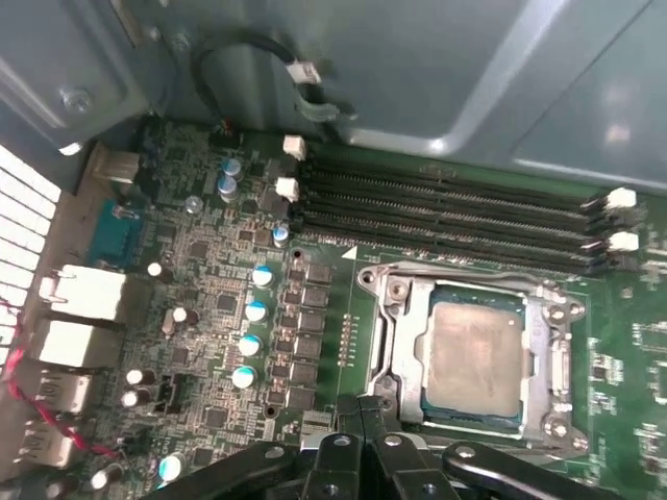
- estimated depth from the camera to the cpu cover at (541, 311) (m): 0.177
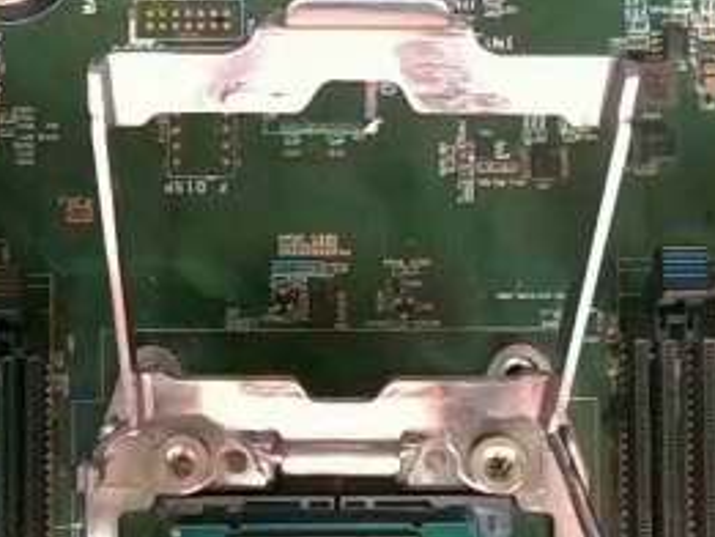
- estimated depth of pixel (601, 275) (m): 0.171
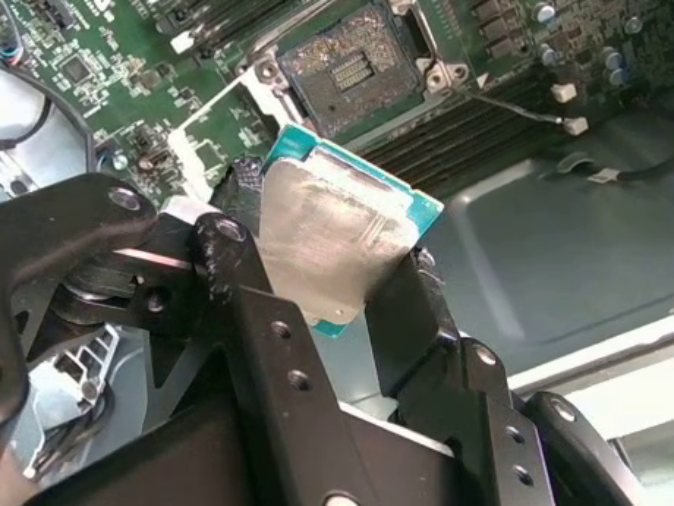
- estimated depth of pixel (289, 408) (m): 0.073
